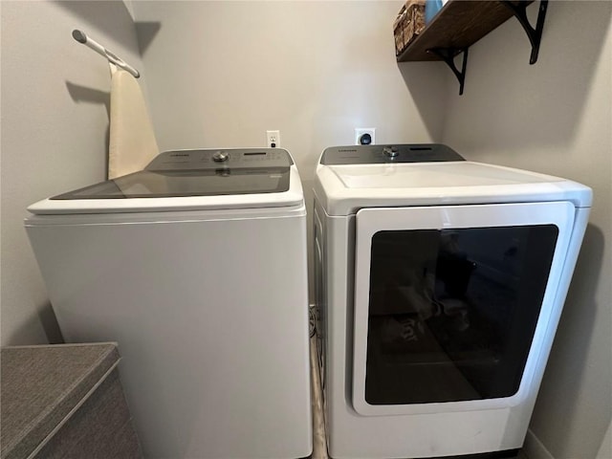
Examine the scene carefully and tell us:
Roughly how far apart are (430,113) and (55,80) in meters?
1.75

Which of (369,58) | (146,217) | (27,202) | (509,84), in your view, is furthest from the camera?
(369,58)

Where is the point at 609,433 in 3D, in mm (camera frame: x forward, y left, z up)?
(827, -844, -568)

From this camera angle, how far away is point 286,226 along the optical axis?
761 mm

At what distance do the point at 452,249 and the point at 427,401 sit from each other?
1.75 ft

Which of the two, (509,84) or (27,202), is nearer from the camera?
(27,202)

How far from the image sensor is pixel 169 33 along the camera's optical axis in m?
1.56

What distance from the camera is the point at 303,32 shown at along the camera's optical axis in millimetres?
1578

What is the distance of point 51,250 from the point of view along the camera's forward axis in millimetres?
763

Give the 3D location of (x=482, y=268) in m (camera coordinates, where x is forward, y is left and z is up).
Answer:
(0.85, -0.51, -0.11)

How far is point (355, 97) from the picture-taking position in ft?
5.52

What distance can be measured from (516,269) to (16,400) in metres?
1.23

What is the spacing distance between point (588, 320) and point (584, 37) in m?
0.82

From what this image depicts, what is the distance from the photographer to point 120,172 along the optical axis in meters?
1.18

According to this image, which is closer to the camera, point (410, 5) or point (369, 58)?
point (410, 5)

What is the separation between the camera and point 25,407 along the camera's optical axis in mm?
579

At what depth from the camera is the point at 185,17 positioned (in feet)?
5.04

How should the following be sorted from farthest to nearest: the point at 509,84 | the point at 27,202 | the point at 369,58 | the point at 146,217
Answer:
the point at 369,58, the point at 509,84, the point at 27,202, the point at 146,217

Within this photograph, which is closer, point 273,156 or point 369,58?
point 273,156

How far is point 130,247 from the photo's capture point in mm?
763

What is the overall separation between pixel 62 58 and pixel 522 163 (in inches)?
67.5

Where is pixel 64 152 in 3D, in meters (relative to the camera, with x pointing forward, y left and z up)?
(1.04, 0.84, 0.27)

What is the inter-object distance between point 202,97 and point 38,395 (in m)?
1.50
